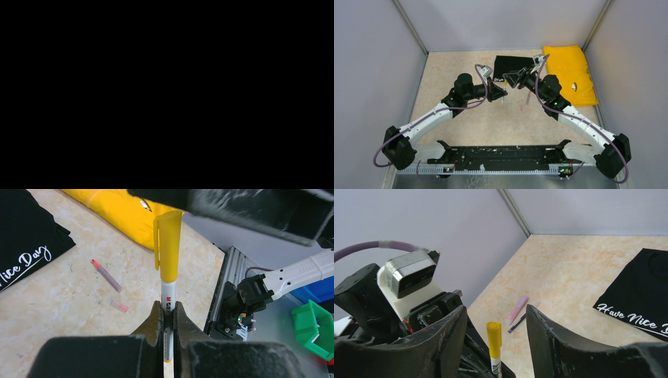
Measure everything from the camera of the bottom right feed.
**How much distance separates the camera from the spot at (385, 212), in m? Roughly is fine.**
0.59 m

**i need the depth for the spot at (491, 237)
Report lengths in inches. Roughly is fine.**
33 in

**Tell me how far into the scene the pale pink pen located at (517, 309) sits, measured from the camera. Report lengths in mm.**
589 mm

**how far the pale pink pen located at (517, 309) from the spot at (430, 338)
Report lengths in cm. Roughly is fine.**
52 cm

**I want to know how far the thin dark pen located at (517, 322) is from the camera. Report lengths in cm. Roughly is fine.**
56 cm

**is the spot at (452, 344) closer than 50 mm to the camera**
no

